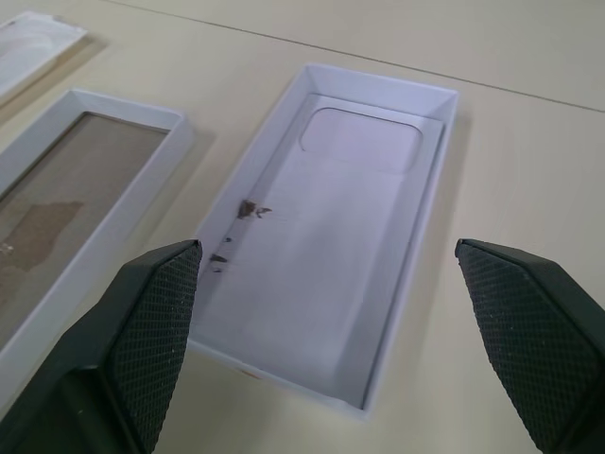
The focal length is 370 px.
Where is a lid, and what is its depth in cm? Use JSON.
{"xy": [340, 256], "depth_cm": 20.8}
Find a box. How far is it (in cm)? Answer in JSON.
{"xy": [76, 189], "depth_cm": 25.4}
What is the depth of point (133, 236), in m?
0.22
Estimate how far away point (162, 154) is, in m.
0.23
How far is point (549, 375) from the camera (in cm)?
6.6
